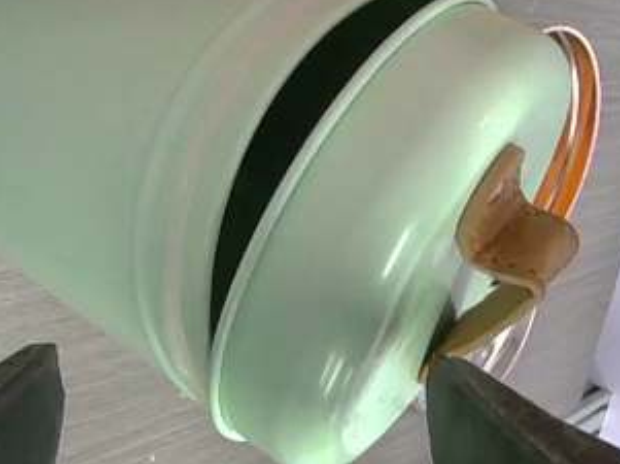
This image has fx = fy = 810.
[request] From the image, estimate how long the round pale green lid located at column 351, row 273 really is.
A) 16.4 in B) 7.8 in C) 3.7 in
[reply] C) 3.7 in
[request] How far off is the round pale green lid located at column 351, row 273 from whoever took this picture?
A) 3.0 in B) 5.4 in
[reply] B) 5.4 in
